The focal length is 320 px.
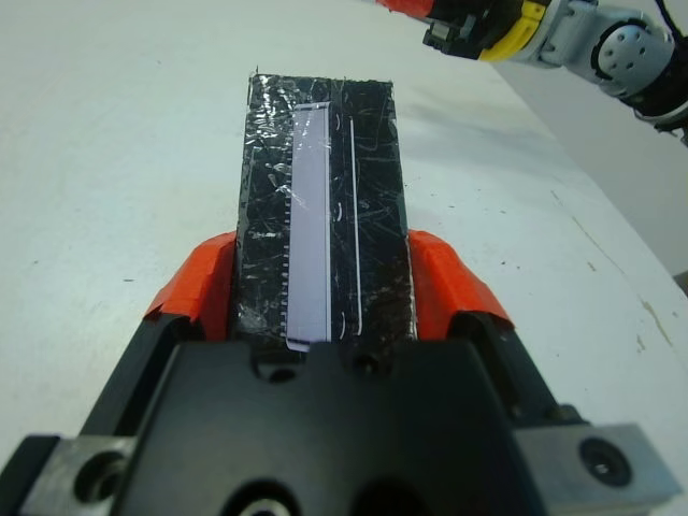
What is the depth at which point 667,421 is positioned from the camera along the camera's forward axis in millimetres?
132

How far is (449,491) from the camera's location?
39 millimetres

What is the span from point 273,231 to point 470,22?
243 mm

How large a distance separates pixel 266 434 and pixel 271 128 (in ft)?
0.374

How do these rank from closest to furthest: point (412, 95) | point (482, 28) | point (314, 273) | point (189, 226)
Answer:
point (314, 273)
point (189, 226)
point (482, 28)
point (412, 95)

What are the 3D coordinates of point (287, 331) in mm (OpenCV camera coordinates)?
(-12, 19, 100)

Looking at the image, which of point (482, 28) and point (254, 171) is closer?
point (254, 171)

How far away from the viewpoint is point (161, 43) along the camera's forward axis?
1.074 feet

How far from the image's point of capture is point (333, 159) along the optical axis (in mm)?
122

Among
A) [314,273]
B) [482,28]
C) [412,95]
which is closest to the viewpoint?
[314,273]

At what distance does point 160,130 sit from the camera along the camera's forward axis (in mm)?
216

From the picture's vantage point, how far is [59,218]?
0.490ft

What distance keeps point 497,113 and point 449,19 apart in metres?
0.159

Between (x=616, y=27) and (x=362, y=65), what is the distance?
25.3 cm

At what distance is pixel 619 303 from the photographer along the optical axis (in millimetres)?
177

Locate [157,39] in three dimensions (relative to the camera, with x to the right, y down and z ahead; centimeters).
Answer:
(-17.6, -24.4, 33.6)

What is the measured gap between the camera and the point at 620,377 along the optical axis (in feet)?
0.470

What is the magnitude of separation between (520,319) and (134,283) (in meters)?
0.176

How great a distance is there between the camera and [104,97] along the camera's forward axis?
0.767 ft

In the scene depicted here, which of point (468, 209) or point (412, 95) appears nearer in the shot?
point (468, 209)

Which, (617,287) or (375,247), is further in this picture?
(617,287)

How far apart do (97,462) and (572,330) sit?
0.191m

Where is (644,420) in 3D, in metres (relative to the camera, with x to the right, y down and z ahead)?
(0.134, 0.062, 0.130)
